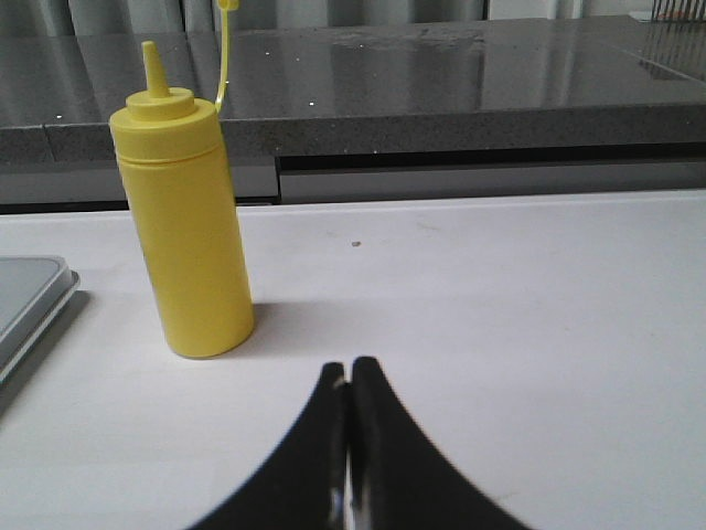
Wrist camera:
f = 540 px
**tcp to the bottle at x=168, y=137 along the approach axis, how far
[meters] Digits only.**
0.202

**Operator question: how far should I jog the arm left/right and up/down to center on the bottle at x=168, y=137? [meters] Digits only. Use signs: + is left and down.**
(+0.103, -0.025)

